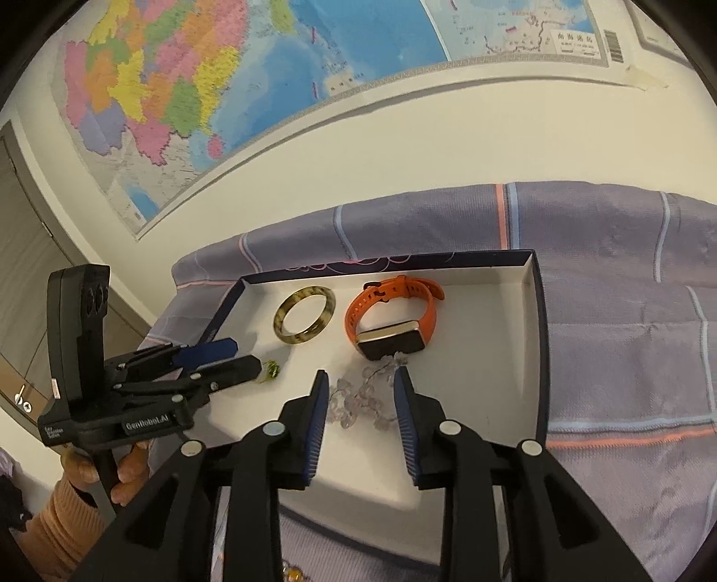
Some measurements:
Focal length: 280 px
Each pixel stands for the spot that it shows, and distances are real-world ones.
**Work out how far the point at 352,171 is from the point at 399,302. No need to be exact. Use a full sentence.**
The real-world distance between the point at 352,171 and the point at 399,302 is approximately 14 centimetres.

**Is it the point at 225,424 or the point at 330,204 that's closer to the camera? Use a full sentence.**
The point at 225,424 and the point at 330,204 differ in depth, and the closer of them is the point at 225,424.

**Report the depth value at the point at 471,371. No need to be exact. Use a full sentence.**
In camera coordinates, the point at 471,371 has a depth of 16 centimetres.

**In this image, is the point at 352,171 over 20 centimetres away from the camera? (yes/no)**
yes

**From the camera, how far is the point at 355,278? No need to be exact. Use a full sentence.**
The camera is separated from the point at 355,278 by 23 centimetres.

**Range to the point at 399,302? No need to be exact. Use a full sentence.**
In this image, the depth of the point at 399,302 is roughly 21 centimetres.

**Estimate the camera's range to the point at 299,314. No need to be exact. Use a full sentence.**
The camera is separated from the point at 299,314 by 26 centimetres.

